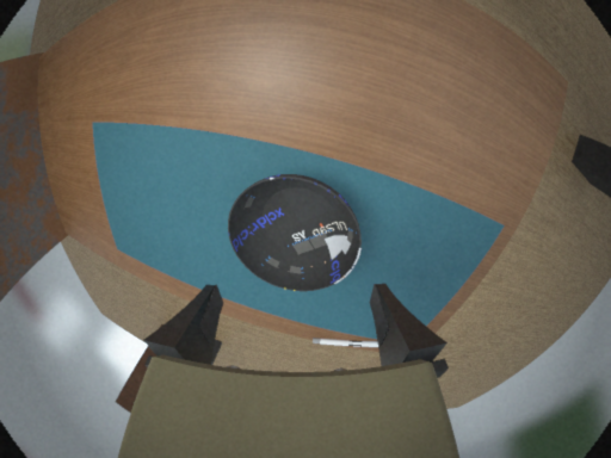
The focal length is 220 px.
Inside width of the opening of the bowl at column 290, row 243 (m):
0.125
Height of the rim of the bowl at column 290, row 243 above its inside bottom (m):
0.038
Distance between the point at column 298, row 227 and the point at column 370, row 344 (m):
0.250
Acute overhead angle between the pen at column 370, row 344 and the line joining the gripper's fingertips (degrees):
2
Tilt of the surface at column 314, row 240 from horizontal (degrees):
0
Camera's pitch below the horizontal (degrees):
57
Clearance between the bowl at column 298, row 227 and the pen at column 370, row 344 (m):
0.168
